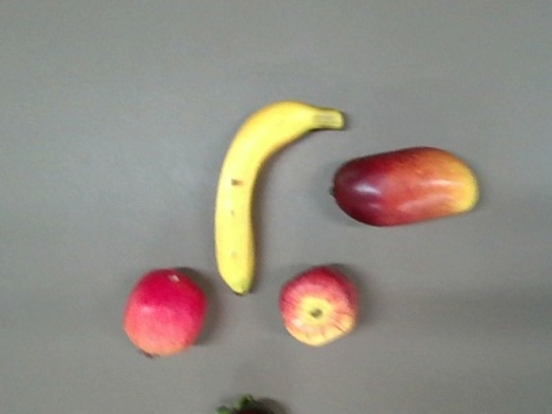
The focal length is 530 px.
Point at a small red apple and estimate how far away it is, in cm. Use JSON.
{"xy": [318, 303], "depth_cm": 45.3}
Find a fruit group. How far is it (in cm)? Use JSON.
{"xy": [409, 185], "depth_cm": 43.7}
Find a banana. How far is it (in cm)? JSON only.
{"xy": [276, 124], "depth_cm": 46.7}
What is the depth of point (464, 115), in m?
0.471
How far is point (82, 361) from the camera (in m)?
0.562
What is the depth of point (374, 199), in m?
0.443
